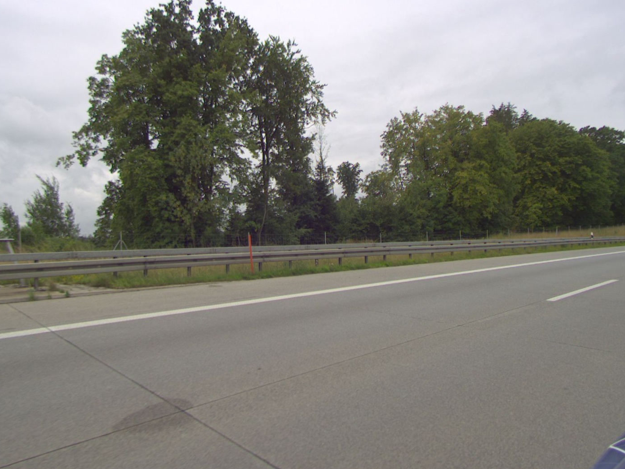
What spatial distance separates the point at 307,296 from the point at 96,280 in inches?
211

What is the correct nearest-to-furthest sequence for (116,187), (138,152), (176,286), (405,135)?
(176,286), (138,152), (116,187), (405,135)

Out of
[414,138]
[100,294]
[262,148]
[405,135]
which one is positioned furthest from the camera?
[405,135]

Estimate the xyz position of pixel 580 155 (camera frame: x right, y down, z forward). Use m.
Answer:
(46.59, -13.36, 83.49)

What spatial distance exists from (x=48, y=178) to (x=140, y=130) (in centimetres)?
1845

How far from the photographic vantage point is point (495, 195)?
58.0m

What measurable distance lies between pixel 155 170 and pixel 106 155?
7140mm

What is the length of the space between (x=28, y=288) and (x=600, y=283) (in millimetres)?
14441

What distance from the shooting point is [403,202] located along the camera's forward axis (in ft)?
174

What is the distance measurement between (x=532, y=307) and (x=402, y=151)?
52996 millimetres

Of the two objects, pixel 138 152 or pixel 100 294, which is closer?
pixel 100 294

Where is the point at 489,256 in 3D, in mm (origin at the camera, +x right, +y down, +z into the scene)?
(9018, 1053, 24003)

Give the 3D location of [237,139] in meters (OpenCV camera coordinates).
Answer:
(-5.95, -7.20, 34.44)

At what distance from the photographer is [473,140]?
64456mm

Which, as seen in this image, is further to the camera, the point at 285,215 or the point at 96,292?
the point at 285,215

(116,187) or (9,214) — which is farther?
(116,187)

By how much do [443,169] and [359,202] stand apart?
12247 mm

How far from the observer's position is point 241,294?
9607 mm

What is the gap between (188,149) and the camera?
32.5 metres

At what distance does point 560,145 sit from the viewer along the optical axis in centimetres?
8332

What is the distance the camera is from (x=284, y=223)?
40977 mm

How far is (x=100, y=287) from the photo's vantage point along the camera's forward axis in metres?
9.99

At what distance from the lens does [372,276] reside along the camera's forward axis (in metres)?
13.6
